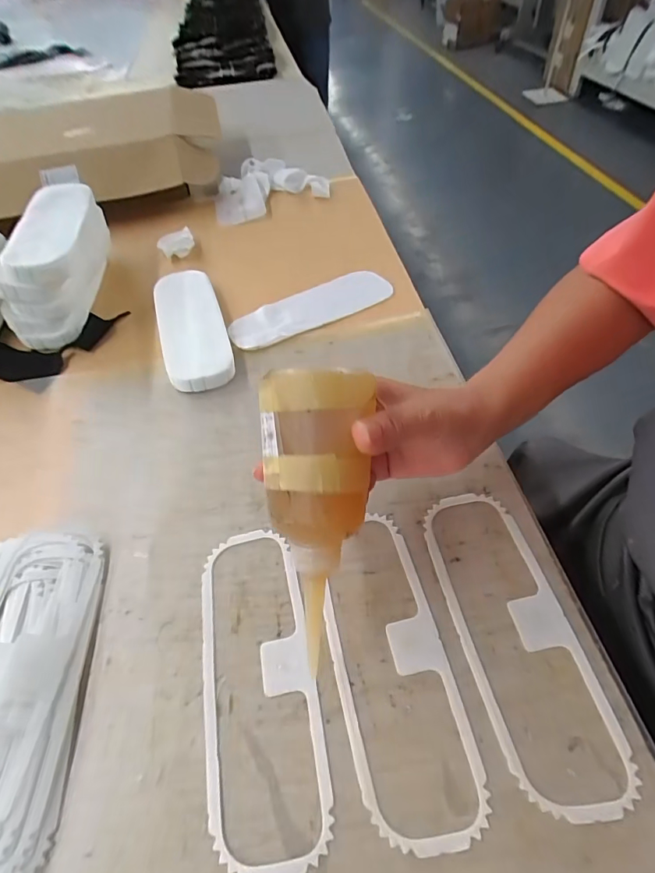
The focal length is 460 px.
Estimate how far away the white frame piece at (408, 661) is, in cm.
28.9
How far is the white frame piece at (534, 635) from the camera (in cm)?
29.2
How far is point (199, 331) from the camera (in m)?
0.476
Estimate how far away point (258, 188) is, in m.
0.683
